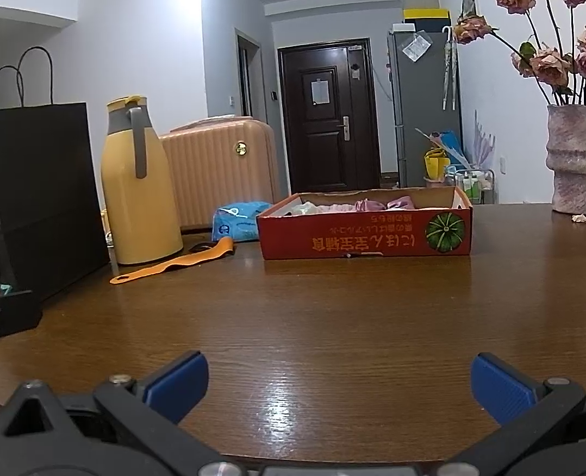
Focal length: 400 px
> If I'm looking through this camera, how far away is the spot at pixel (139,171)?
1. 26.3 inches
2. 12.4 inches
1
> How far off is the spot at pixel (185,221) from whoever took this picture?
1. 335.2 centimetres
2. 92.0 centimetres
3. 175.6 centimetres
2
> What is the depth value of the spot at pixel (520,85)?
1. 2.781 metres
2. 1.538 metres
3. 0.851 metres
2
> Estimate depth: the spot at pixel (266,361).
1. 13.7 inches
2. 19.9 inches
1
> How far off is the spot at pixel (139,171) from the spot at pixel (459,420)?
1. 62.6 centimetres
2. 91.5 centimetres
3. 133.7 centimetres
1
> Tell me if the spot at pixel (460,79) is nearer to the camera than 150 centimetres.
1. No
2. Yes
1
